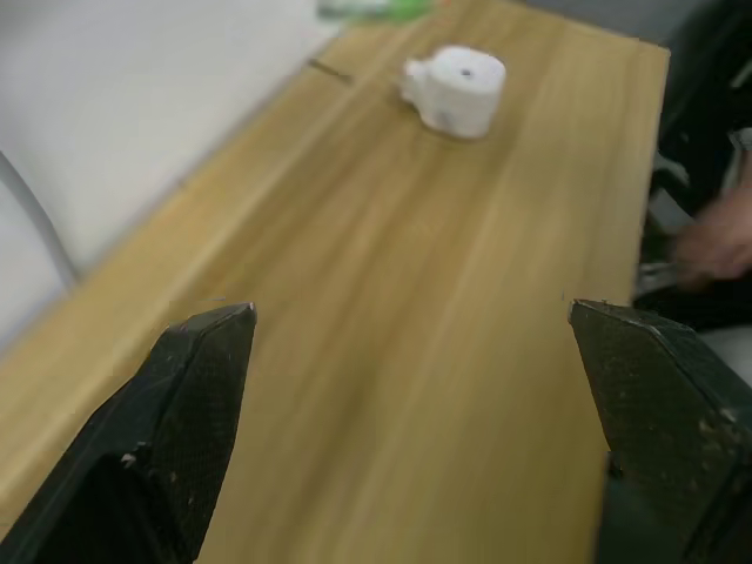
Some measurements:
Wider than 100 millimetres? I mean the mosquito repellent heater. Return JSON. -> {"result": false}
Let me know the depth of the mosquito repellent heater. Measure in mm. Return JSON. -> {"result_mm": 327}
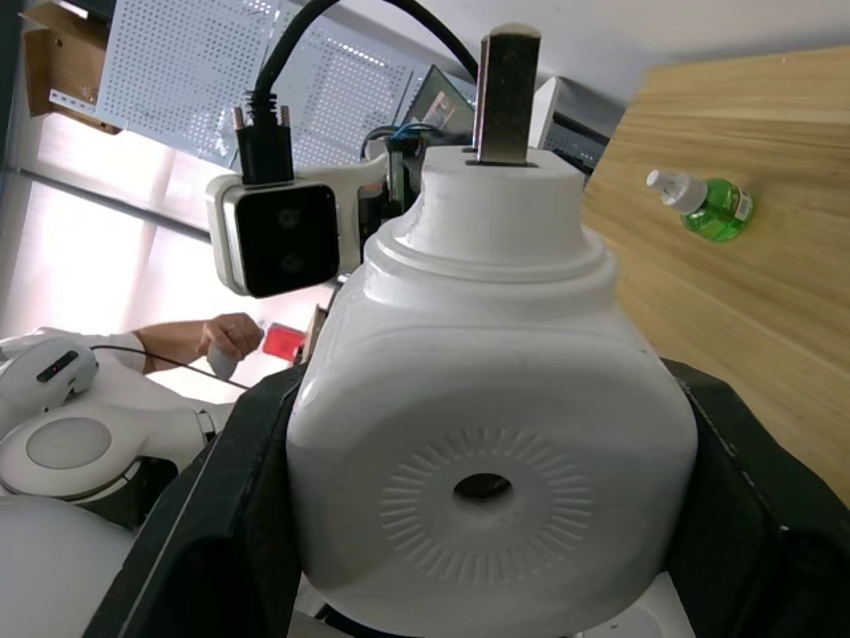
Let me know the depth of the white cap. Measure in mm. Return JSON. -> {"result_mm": 402}
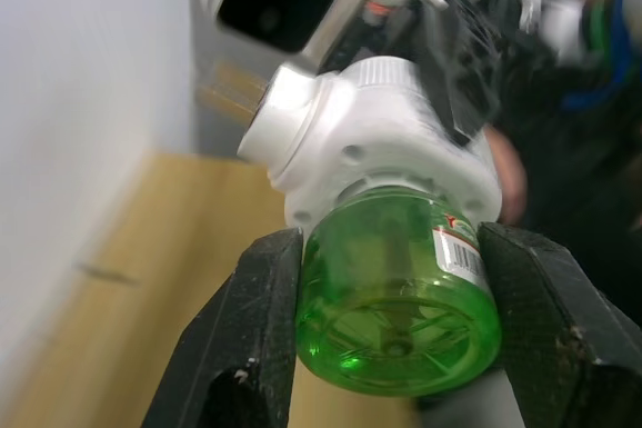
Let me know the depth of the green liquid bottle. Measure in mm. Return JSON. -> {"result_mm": 77}
